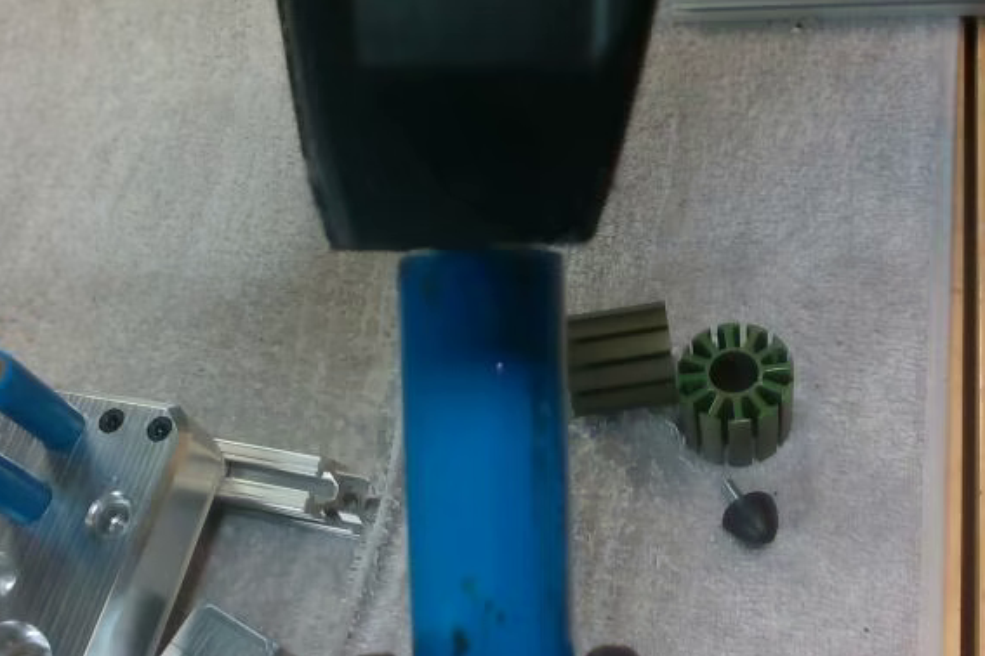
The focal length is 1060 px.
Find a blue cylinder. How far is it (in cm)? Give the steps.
Pixel: (482, 311)
Opposite edges: (408, 530), (564, 525)
Span in pixels = √((564 − 408)² + (530 − 525)²) = 156 px
Real span ≈ 1.4 cm
Depth = focal length × real span / span in pixels = 1060 × 1.4 / 156 = 9.5 cm
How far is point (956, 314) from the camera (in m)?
0.409
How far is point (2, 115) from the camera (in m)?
0.598
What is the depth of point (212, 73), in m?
0.570
